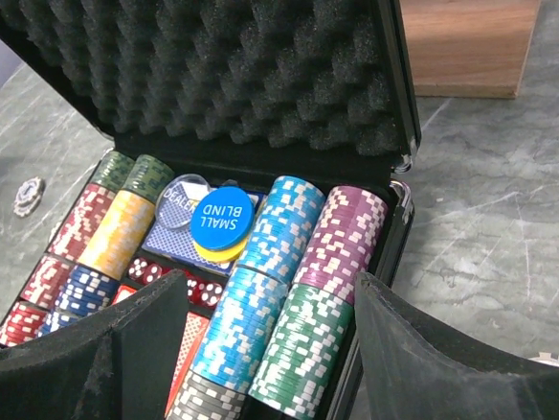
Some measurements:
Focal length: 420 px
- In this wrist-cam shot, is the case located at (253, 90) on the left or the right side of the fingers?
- left
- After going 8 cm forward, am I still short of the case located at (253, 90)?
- yes
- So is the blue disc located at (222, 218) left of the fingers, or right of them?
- left
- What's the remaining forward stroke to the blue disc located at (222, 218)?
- approx. 11.4 cm
